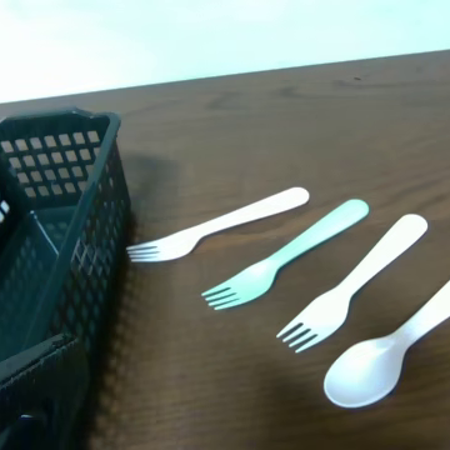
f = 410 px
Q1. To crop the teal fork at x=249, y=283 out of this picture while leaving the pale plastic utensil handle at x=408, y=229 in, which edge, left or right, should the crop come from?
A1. left

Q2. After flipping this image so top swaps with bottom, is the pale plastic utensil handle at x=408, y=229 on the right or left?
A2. right

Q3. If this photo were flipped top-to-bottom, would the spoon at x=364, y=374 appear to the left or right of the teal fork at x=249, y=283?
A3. right

